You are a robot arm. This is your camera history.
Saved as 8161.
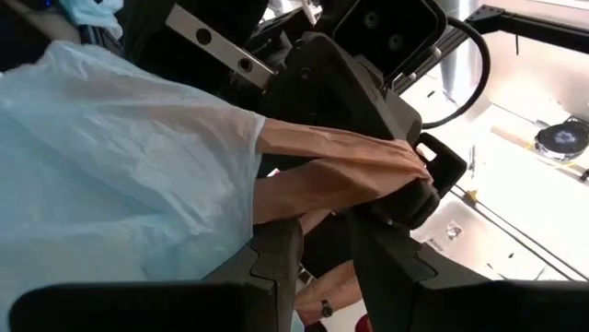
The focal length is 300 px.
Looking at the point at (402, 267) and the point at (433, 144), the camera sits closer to the point at (402, 267).
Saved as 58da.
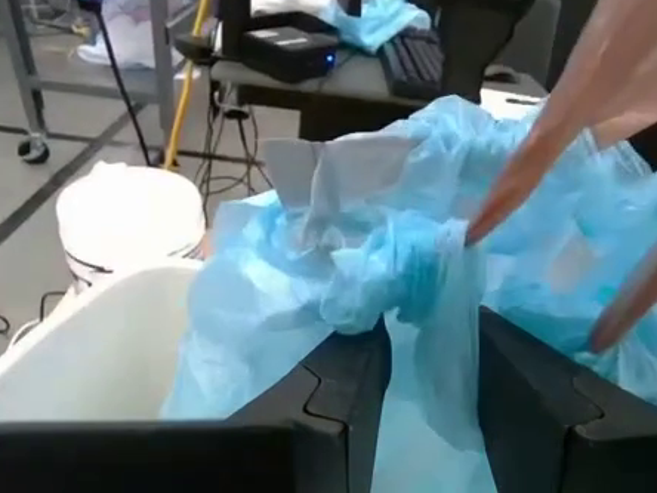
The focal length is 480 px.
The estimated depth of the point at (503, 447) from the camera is 82 mm.
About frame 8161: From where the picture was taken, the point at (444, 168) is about 173 mm away.
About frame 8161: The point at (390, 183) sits 84 mm from the camera.
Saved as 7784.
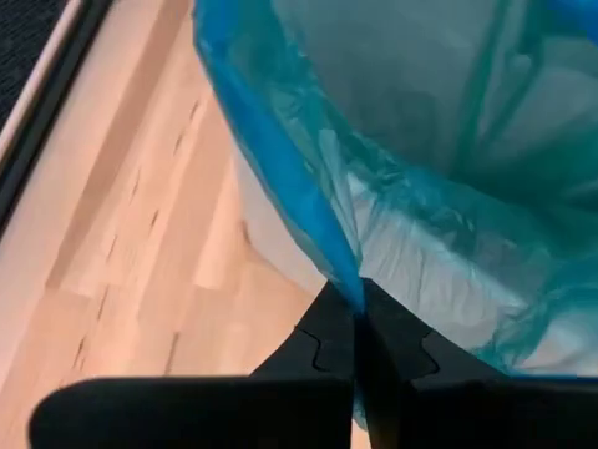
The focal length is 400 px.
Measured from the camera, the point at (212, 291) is 406 mm away.
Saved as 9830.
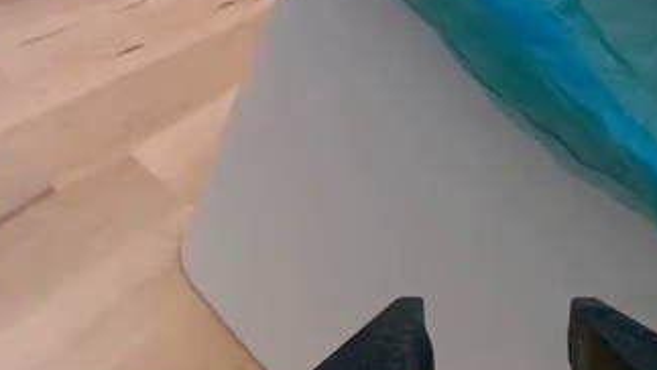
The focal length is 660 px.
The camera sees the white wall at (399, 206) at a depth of 224 mm.
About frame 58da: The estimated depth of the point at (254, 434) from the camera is 36 mm.
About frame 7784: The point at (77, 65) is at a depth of 458 mm.
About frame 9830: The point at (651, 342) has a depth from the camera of 78 mm.
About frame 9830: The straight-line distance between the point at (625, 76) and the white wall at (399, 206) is 98 mm.
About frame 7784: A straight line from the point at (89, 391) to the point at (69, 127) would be 476 mm long.
